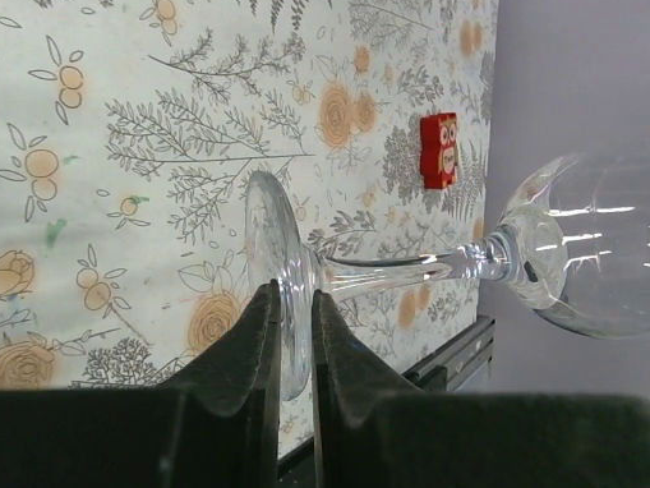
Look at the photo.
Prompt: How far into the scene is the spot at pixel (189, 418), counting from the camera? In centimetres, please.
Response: The spot at pixel (189, 418) sits about 3.9 centimetres away.

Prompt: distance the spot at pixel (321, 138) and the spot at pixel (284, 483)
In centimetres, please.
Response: approx 24.4 centimetres

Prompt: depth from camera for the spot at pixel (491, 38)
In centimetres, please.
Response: Close to 62.7 centimetres.

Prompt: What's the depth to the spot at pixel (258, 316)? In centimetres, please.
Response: The depth is 11.7 centimetres.

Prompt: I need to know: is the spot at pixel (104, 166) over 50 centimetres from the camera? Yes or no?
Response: no

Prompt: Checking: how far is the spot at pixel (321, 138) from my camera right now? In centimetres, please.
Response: It's roughly 34.3 centimetres from the lens.

